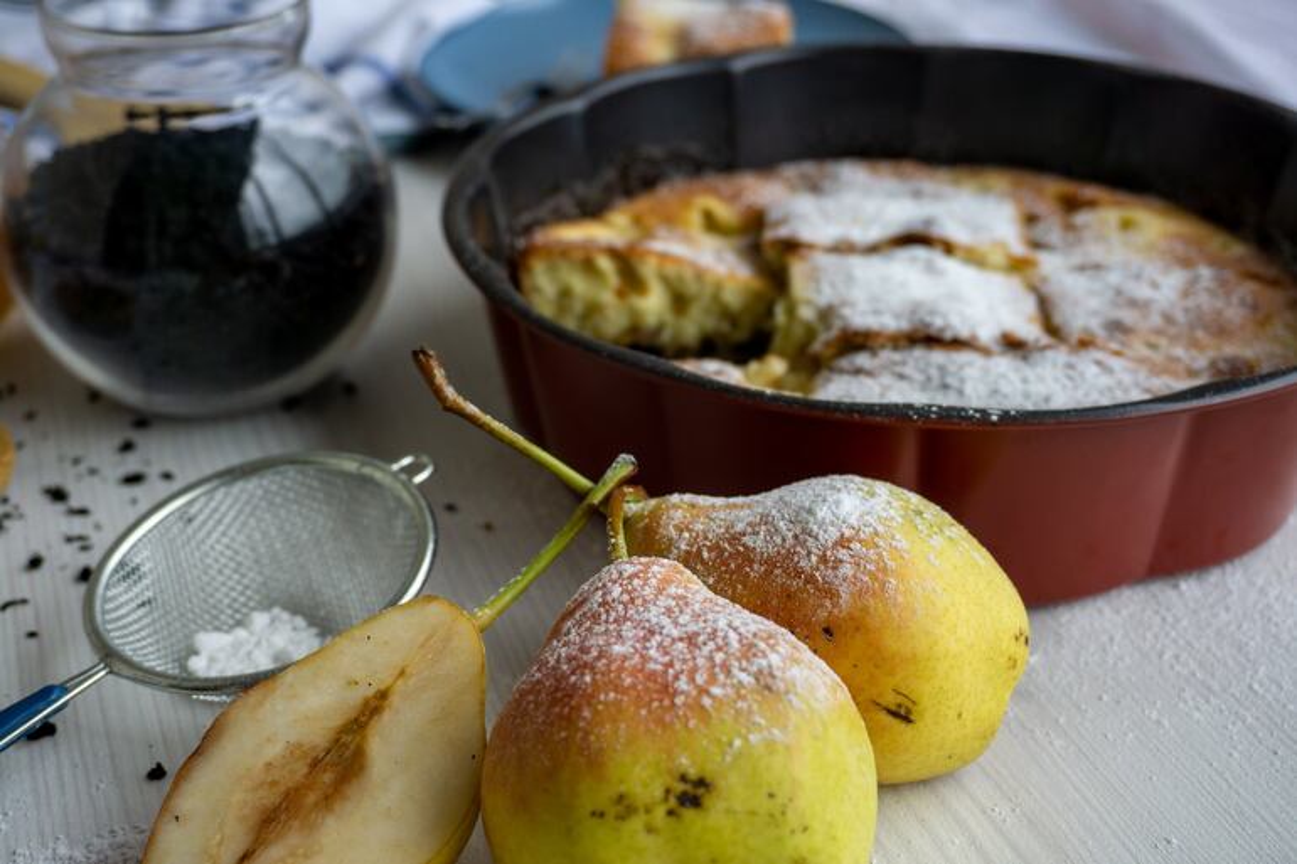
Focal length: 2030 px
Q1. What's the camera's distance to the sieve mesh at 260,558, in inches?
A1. Roughly 16.8 inches

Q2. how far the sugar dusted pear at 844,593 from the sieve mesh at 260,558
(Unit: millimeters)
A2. Roughly 141 millimeters

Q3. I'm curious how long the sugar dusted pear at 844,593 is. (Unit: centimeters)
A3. Roughly 11.8 centimeters

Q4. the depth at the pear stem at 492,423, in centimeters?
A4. Roughly 36.6 centimeters

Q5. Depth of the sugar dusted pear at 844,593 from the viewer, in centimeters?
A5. Roughly 34.5 centimeters

